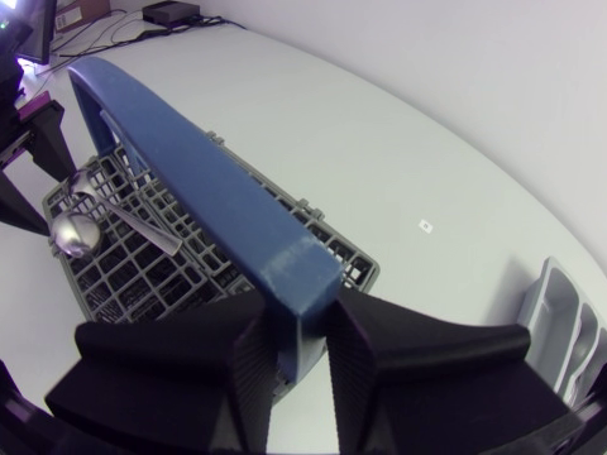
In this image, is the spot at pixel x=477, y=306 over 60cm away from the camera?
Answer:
No
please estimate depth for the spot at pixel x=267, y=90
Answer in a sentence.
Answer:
In this image, the depth of the spot at pixel x=267, y=90 is roughly 47.5cm.
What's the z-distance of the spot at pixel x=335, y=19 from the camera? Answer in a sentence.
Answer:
The spot at pixel x=335, y=19 appears at a camera distance of 50.5cm.
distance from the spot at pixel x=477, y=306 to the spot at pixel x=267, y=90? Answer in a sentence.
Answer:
Taking depth into account, the spot at pixel x=477, y=306 and the spot at pixel x=267, y=90 are 47.6cm apart.
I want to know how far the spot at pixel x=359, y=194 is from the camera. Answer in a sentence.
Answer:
The spot at pixel x=359, y=194 sits 36.2cm from the camera.
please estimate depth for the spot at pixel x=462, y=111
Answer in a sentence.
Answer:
The spot at pixel x=462, y=111 has a depth from the camera of 46.3cm.
